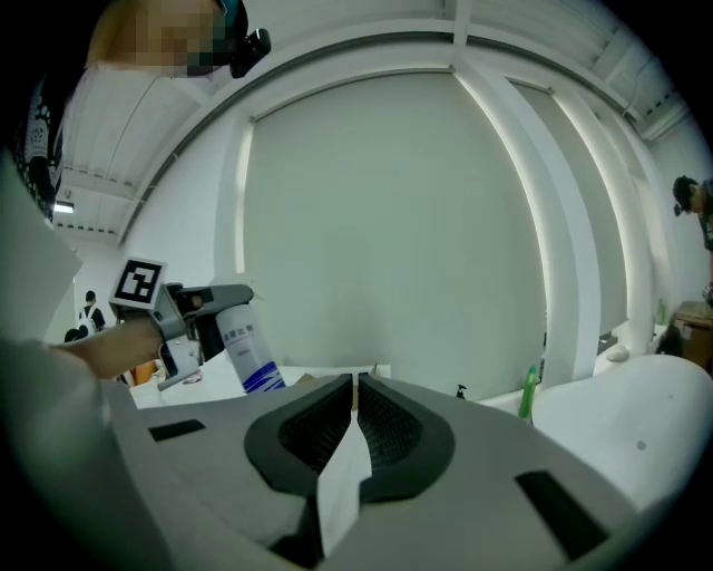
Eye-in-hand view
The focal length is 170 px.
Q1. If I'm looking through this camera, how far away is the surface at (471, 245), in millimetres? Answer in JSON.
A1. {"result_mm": 624}

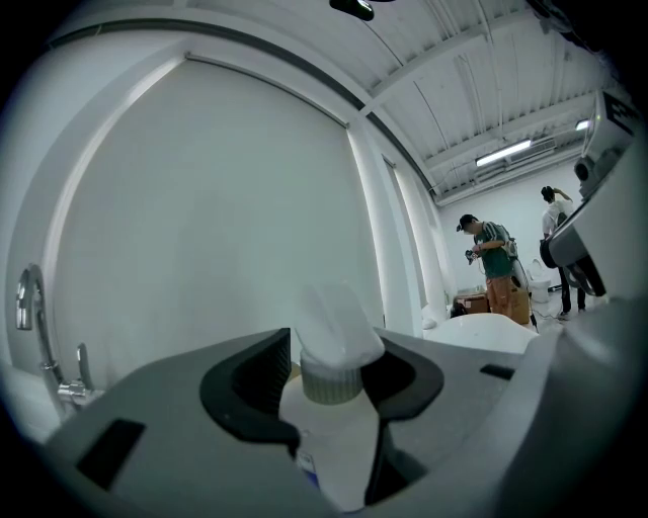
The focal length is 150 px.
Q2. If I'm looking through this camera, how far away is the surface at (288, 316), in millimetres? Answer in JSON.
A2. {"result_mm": 548}

